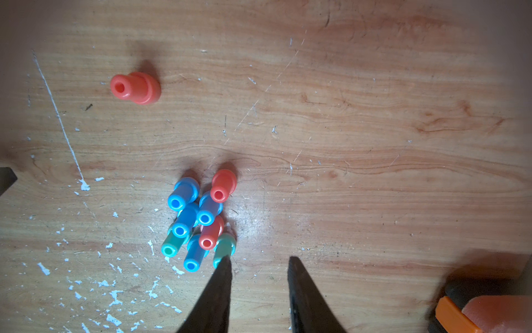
1. One statement says the orange tool case near <455, 317> is right of the image centre; another says it is left. Which should be accepted, the second or the first?
the first
2. Which side edge, right or left, could the orange tool case near <455, 317> reach only after the longer sideways trip?
left
